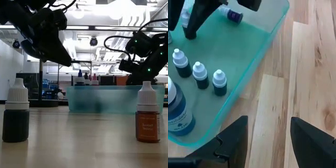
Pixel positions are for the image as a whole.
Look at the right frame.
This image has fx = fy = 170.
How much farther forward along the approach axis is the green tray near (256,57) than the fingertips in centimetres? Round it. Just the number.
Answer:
19
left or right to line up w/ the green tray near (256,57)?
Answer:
left
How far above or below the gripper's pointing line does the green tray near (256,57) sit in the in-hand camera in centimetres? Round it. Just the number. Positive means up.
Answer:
2
